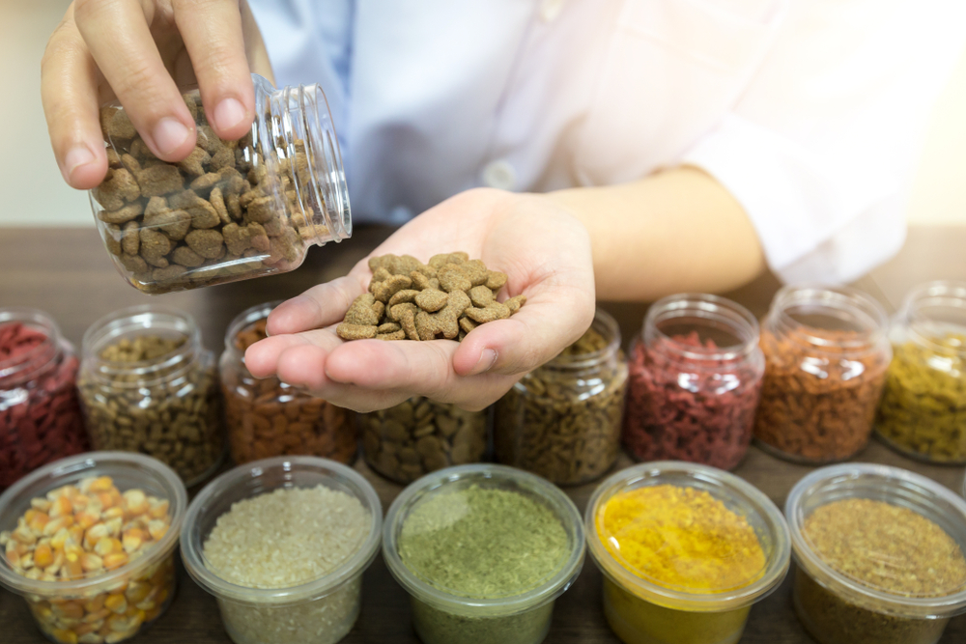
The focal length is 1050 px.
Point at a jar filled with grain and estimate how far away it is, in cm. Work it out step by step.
Location: (567, 409)
Endpoints: (528, 469), (617, 326)
Apparent size = sqrt((617 - 528)^2 + (469 - 326)^2) = 168 px
Actual size ≈ 7.1 cm
Distance = focal length * actual size / apparent size = 1050 * 7.1 / 168 = 44.4 cm
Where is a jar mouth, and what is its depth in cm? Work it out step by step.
Location: (724, 493)
Endpoints: (586, 511), (789, 555)
Apparent size = sqrt((789 - 586)^2 + (555 - 511)^2) = 208 px
Actual size ≈ 7.9 cm
Distance = focal length * actual size / apparent size = 1050 * 7.9 / 208 = 39.9 cm
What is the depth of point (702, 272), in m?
0.53
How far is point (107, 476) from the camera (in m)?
0.42
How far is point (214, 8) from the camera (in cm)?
33.5
